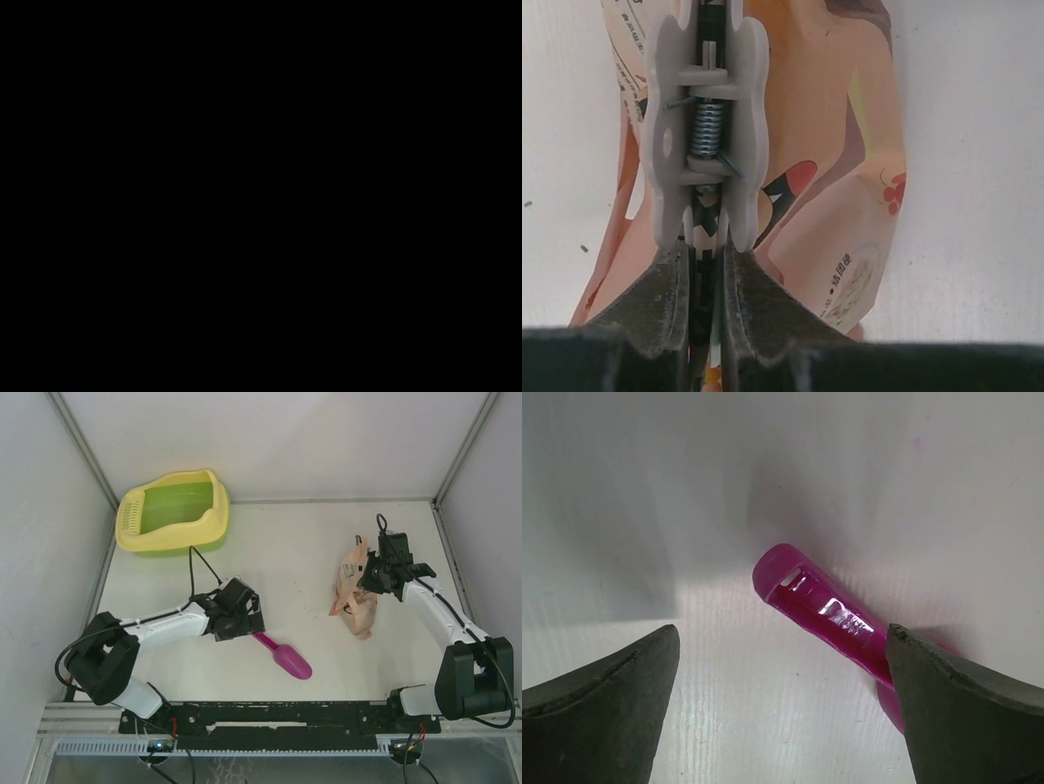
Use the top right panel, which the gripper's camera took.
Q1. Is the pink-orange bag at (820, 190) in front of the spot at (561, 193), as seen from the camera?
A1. yes

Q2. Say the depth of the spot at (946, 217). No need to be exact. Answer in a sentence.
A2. From the viewpoint of this photo, the spot at (946, 217) is 0.25 meters away.

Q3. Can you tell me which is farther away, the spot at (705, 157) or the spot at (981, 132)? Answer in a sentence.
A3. For the spot at (705, 157) versus the spot at (981, 132), the deeper object is the spot at (981, 132).

